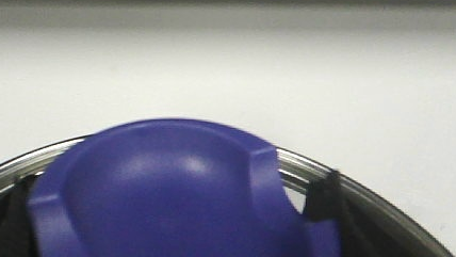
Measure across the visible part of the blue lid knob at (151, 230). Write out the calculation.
Actual span ≈ 5.5 cm
Edge pixels: (35, 230), (336, 230)
Apparent span = 336 − 35 = 301 px
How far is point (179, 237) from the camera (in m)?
0.111
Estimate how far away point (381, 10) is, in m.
0.407
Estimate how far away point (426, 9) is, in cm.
41.3
